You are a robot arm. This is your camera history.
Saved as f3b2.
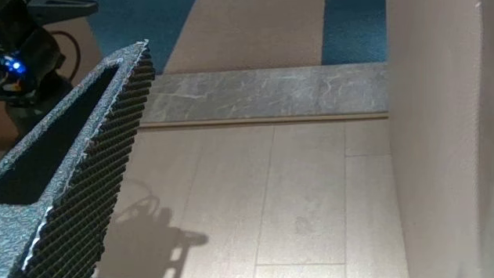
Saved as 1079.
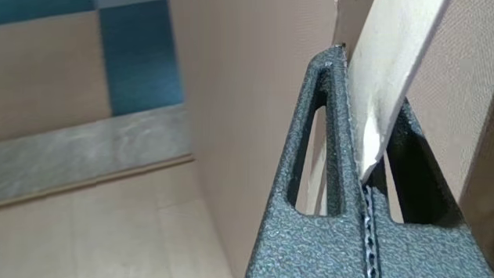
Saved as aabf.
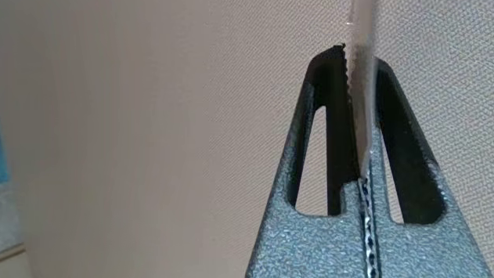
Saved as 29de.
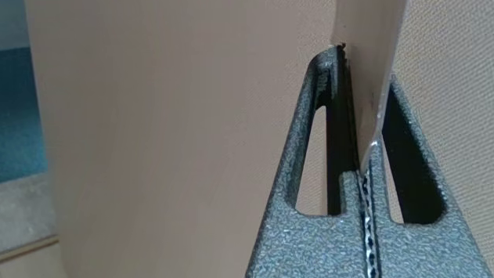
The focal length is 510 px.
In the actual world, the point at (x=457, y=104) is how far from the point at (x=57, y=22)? About 2.0 ft
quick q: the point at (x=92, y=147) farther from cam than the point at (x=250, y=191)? Yes
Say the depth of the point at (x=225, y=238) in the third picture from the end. About 3.7 ft
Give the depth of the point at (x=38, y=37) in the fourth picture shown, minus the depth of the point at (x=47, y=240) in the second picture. -1.5 ft
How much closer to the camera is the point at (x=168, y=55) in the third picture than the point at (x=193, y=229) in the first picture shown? 3.0 ft
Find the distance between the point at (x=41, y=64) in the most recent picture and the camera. About 2.7 ft
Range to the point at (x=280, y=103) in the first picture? About 4.9 ft
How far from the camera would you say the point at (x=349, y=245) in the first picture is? About 3.7 ft
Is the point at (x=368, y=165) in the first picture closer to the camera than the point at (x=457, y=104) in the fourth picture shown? No
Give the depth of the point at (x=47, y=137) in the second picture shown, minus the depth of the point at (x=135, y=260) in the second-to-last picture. 3.2 ft
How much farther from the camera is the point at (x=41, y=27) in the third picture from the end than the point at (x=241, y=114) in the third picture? 5.5 ft
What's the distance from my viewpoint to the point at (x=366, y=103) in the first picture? About 4.6 ft
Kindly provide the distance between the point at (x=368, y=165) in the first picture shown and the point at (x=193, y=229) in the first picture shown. About 1.5 ft
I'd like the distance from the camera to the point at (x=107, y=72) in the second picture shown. About 5.7 ft
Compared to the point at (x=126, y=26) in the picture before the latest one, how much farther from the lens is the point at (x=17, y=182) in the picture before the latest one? About 2.0 ft
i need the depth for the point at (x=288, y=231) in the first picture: About 3.9 ft
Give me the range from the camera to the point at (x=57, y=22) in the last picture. About 2.2 ft
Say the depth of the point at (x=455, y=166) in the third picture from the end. About 0.7 ft
